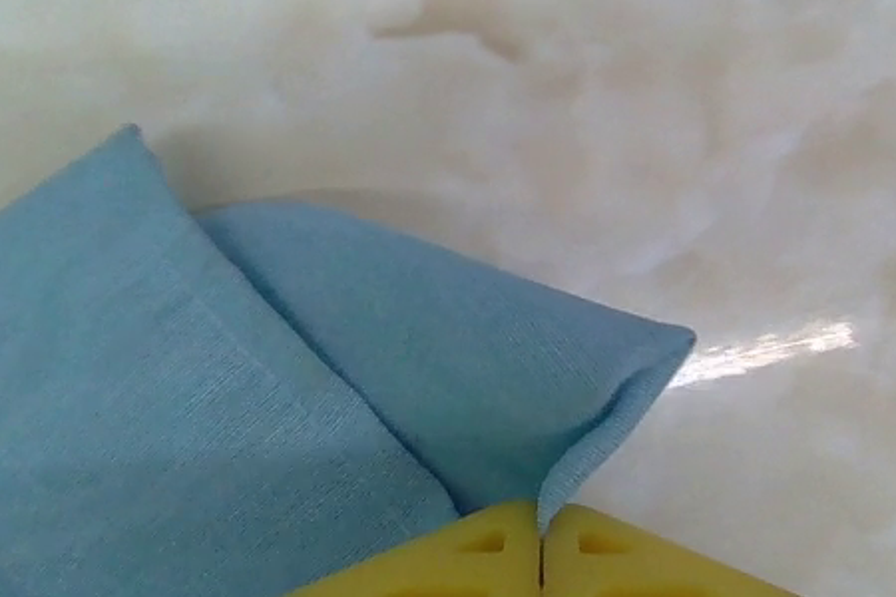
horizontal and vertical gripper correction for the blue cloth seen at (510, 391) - 0.5 centimeters to the left and 0.0 centimeters up
